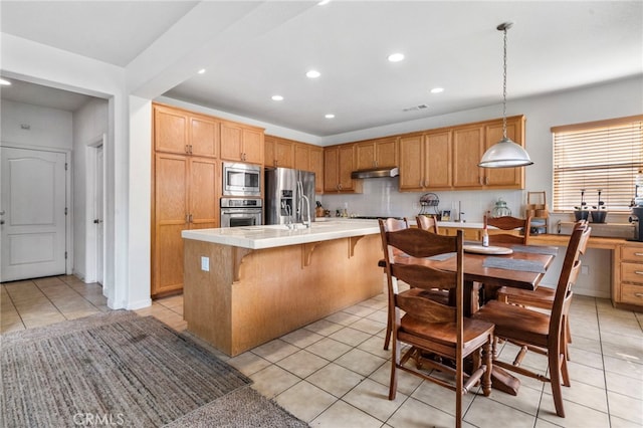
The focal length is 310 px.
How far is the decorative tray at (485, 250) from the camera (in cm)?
224.0
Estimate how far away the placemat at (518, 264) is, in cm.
183.1
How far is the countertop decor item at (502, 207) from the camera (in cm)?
450.0
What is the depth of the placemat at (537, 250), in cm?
244.1
